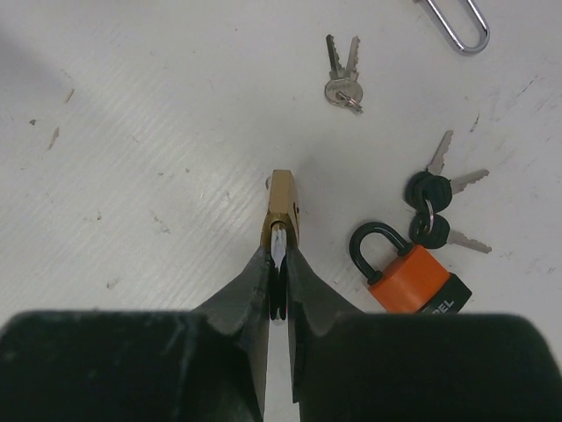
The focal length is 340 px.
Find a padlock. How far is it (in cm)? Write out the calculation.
Position in the image: (414, 285)
Endpoints: (380, 302), (425, 249)
Size in pixels = √((425 - 380)² + (302 - 249)²) = 70 px
Real size ≈ 4.1 cm
Distance from the camera = focal length · real size / size in pixels = 340 · 4.1 / 70 = 19.9 cm
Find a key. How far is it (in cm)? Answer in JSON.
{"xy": [442, 235], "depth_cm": 20.9}
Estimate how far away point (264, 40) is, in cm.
21.2
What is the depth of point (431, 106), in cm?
21.4
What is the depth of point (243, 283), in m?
0.100
